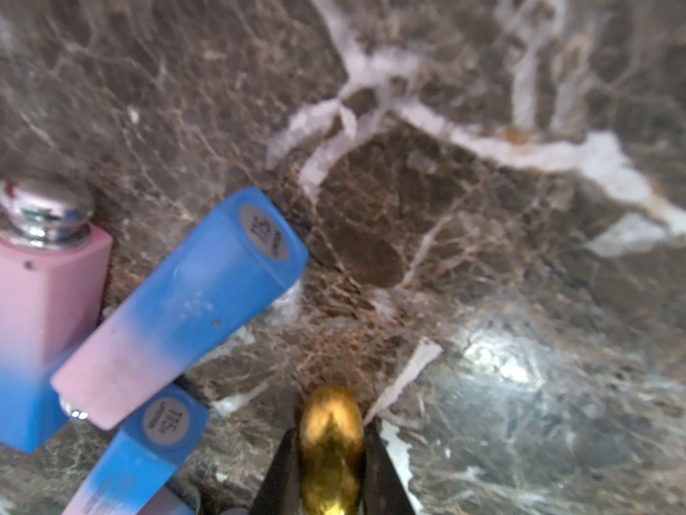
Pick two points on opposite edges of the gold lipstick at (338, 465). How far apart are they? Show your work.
True size ≈ 1.6 cm
Edges: (301, 465), (363, 465)
Size in the image = 363 - 301 = 62 px
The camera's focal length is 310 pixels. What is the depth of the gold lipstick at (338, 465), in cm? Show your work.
Distance from the camera = focal length · true size / size in the image = 310 · 1.6 / 62 = 8.0 cm
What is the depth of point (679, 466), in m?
0.081
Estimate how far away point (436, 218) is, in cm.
6.6
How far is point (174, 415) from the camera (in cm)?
9.2
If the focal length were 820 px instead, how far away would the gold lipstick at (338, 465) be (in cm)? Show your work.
Distance from the camera = focal length · true size / size in the image = 820 · 1.6 / 62 = 21.2 cm
